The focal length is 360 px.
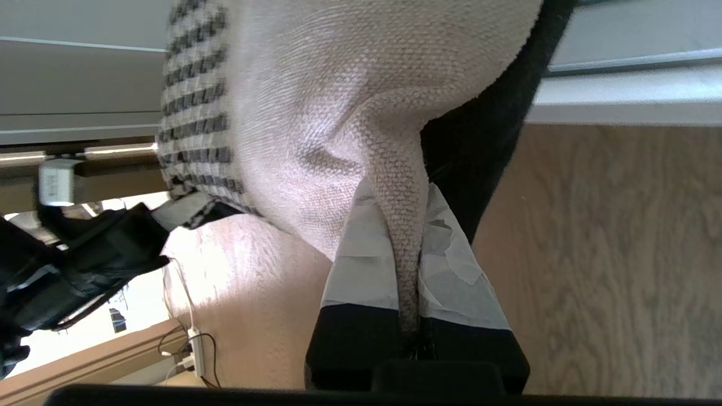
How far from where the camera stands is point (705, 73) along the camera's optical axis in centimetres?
19.5

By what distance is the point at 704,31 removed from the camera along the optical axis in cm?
19.2

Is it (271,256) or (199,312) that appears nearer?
(271,256)

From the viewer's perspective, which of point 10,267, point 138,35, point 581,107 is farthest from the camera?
point 138,35

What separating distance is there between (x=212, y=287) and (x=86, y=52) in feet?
2.75

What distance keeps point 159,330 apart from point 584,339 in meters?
1.67

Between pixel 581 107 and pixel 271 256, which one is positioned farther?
pixel 271 256

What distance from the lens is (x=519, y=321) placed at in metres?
0.38

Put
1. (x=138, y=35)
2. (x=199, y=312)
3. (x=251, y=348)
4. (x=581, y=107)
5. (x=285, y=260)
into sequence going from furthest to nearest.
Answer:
(x=199, y=312), (x=251, y=348), (x=285, y=260), (x=138, y=35), (x=581, y=107)

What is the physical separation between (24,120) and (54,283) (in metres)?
0.25

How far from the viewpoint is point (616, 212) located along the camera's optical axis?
0.977 ft

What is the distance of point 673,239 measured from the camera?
0.27 meters

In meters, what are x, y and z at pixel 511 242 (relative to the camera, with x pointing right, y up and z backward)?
(0.151, -0.040, -0.372)

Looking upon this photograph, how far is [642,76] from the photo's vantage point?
214 millimetres

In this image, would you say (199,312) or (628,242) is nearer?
(628,242)

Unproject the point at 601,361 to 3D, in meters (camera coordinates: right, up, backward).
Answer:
(0.217, -0.145, -0.329)

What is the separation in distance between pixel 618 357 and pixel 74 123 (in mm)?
688

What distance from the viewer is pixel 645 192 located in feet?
0.92

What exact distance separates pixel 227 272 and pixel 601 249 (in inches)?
37.27

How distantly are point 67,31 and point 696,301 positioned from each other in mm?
718

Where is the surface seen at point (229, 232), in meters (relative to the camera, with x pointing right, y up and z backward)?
(-0.350, -0.076, -0.943)

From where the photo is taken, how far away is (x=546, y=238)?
0.34 metres

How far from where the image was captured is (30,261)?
13.43 inches
